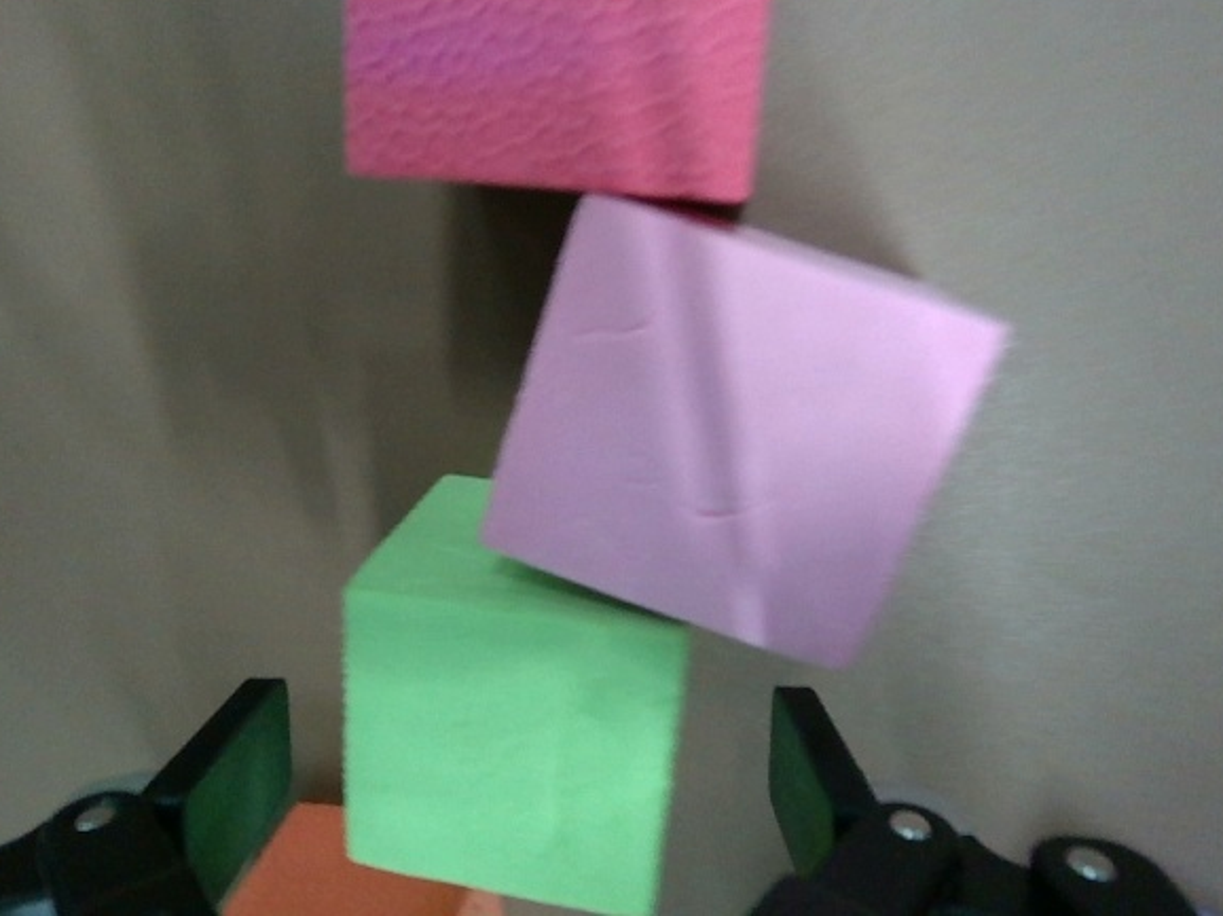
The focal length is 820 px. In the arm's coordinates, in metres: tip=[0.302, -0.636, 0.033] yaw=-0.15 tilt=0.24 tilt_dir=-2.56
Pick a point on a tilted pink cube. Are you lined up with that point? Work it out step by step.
Tilted pink cube: at (745, 428)
Where the gripper would land: (532, 727)
Offset right in the image: about 0.040 m
Offset up in the image: about 0.068 m
Image right, in the arm's axes = (cos(yaw), sin(yaw)) = (cos(-0.15), sin(-0.15)) = (0.989, -0.149)
Image up, in the arm's axes = (-sin(yaw), cos(yaw)) = (0.149, 0.989)
Move = offset right * image right + offset up * image up = 0.040 * (0.989, -0.149) + 0.068 * (0.149, 0.989) = (0.050, 0.061) m
New position = tip + move = (0.302, -0.636) + (0.050, 0.061) = (0.352, -0.575) m
Distance to move = sqrt(0.050^2 + 0.061^2) = 0.079 m
Lined up (within 0.02 m)? 0.079 >= 0.02, so no
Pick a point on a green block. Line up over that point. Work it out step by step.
Green block: at (510, 737)
Where the gripper would land: (532, 727)
Offset right in the image: about 0.000 m
Offset up in the image: about 0.010 m
Image right, in the arm's axes = (cos(yaw), sin(yaw)) = (cos(-0.15), sin(-0.15)) = (0.989, -0.149)
Image up, in the arm's axes = (-sin(yaw), cos(yaw)) = (0.149, 0.989)
Move = offset right * image right + offset up * image up = 0.000 * (0.989, -0.149) + 0.010 * (0.149, 0.989) = (0.001, 0.010) m
New position = tip + move = (0.302, -0.636) + (0.001, 0.010) = (0.303, -0.626) m
Distance to move = sqrt(0.001^2 + 0.010^2) = 0.010 m
Already lined up (within 0.02 m)? 0.010 < 0.02, so yes
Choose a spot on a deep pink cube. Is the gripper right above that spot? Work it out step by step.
Deep pink cube: at (557, 37)
Where the gripper would land: (532, 727)
Offset right in the image: about 0.013 m
Offset up in the image: about 0.123 m
Image right, in the arm's axes = (cos(yaw), sin(yaw)) = (cos(-0.15), sin(-0.15)) = (0.989, -0.149)
Image up, in the arm's axes = (-sin(yaw), cos(yaw)) = (0.149, 0.989)
Move = offset right * image right + offset up * image up = 0.013 * (0.989, -0.149) + 0.123 * (0.149, 0.989) = (0.031, 0.120) m
New position = tip + move = (0.302, -0.636) + (0.031, 0.120) = (0.333, -0.516) m
Distance to move = sqrt(0.031^2 + 0.120^2) = 0.124 m
Lined up (within 0.02 m)? 0.124 >= 0.02, so no
